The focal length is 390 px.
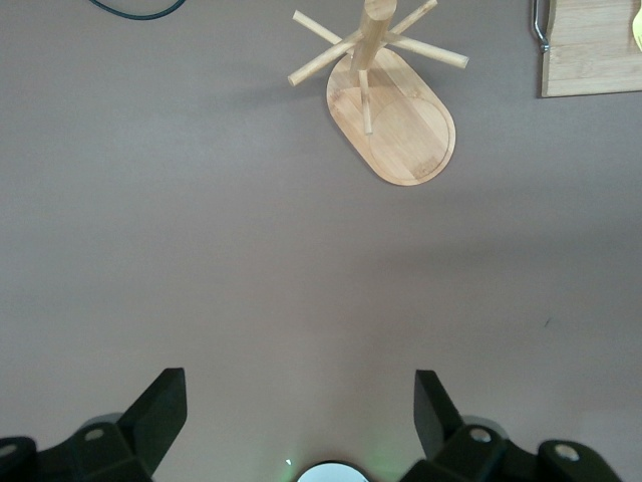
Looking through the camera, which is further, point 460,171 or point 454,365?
point 454,365

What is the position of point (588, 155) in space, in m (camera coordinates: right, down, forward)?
(0.402, -0.137, 0.587)

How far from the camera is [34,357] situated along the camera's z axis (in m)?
0.68

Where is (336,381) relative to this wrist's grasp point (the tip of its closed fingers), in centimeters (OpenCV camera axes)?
(3.2, 17.5, 51.4)

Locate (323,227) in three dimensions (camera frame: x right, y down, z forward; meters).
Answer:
(-0.001, -0.028, 0.619)

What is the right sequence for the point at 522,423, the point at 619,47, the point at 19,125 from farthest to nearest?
1. the point at 522,423
2. the point at 19,125
3. the point at 619,47

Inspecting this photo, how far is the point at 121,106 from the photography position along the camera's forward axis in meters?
0.58

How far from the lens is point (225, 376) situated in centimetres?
68.0

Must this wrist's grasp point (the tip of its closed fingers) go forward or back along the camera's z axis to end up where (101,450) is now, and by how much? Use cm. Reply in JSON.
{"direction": "back", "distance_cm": 6.7}

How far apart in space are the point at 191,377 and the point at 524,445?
0.61 meters

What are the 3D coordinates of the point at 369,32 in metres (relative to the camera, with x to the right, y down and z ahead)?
(0.038, -0.176, 0.321)

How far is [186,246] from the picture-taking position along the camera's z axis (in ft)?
2.07

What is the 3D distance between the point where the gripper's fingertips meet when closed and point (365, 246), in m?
0.47

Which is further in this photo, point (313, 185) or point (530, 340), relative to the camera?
point (530, 340)

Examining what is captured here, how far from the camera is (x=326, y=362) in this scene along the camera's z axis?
671mm

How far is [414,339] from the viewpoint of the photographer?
2.160 feet

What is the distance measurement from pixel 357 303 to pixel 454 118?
1.067ft

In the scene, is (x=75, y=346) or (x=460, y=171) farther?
(x=75, y=346)

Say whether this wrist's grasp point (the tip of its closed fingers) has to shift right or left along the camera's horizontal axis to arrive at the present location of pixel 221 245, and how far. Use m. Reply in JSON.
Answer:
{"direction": "left", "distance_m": 0.156}

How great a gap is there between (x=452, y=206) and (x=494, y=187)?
0.07 metres

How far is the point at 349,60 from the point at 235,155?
21.9cm

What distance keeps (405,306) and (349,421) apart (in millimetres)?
237

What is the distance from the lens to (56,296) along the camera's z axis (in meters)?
0.65

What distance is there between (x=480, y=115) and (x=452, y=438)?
0.57m

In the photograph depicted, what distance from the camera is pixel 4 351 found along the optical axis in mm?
677

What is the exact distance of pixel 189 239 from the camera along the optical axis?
62.8cm

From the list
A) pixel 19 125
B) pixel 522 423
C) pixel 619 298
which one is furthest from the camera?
pixel 522 423
